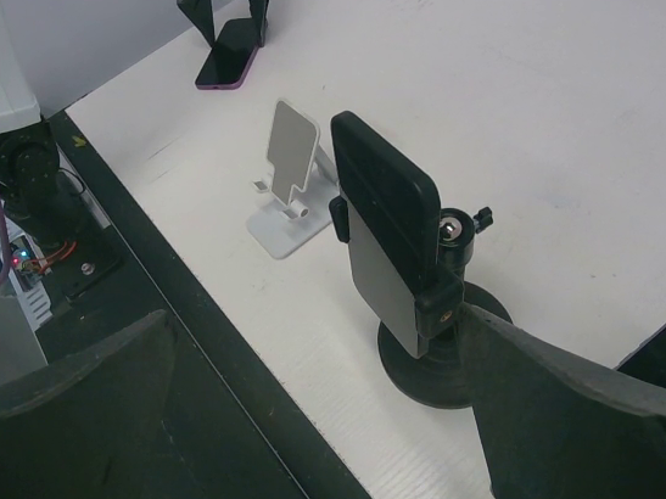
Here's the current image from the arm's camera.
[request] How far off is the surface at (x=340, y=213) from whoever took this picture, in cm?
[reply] Roughly 26.6 centimetres.
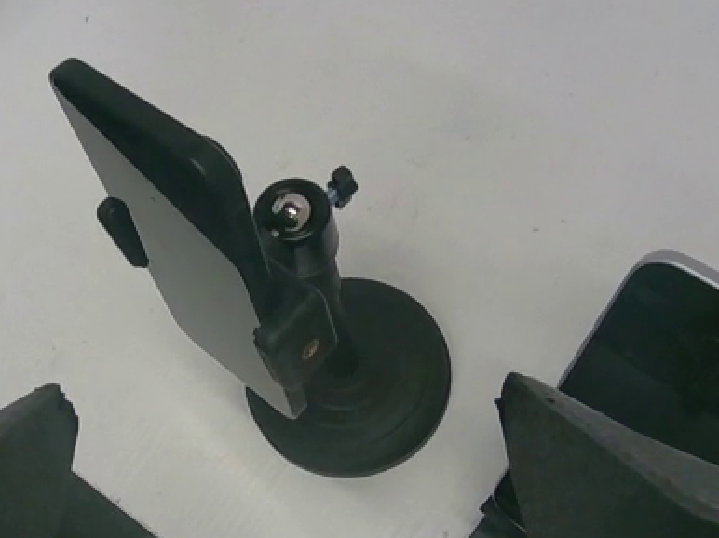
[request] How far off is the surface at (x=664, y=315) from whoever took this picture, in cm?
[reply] Roughly 23.5 centimetres.
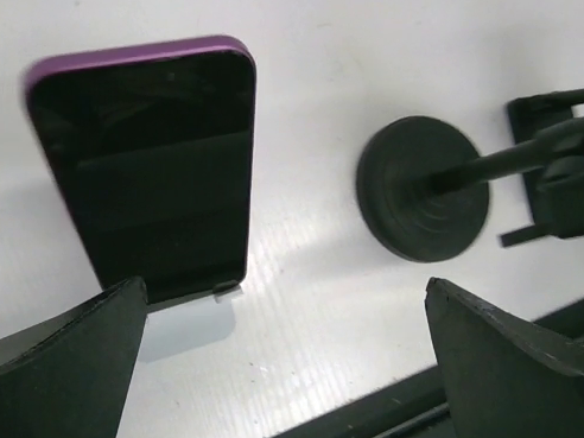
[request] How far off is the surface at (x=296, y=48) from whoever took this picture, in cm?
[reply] Roughly 34.0 centimetres.
